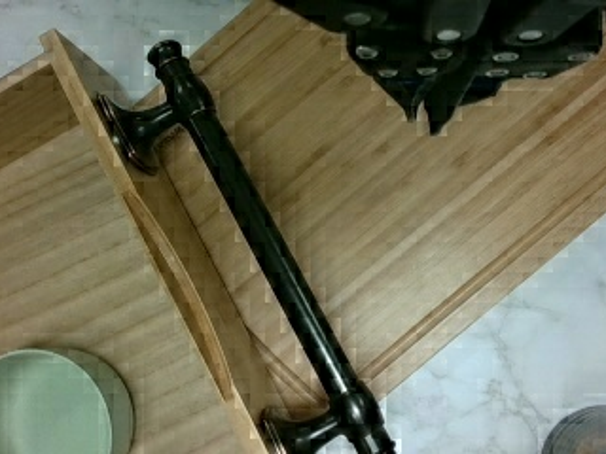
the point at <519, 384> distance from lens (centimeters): 42
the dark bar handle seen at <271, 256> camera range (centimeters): 37
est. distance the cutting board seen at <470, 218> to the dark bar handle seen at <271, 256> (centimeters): 16
